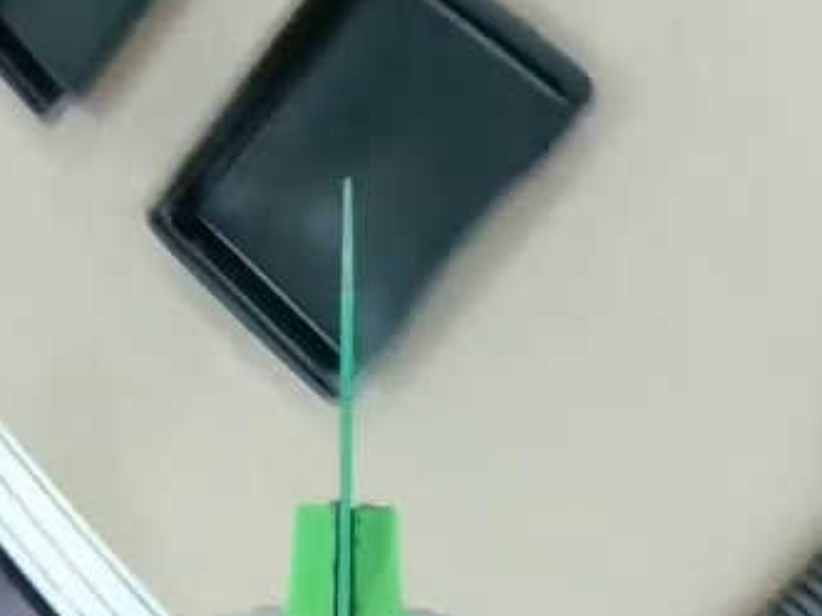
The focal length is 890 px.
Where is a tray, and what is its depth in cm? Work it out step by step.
Position in the image: (398, 83)
Edge pixels: (252, 69), (461, 238)
Size in pixels = sqrt((461 - 252)^2 + (238 - 69)^2) = 269 px
Physical size: about 12.9 cm
Distance from the camera = focal length * physical size / size in pixels = 890 * 12.9 / 269 = 42.7 cm
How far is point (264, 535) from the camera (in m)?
0.467
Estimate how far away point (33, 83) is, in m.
0.477
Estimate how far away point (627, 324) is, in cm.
39.0
